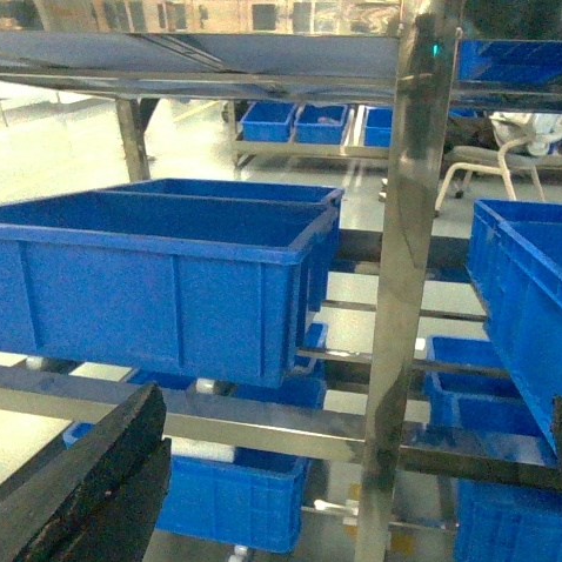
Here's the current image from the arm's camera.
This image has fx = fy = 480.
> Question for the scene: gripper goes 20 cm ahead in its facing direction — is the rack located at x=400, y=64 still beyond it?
Yes
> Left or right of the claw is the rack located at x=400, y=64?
right
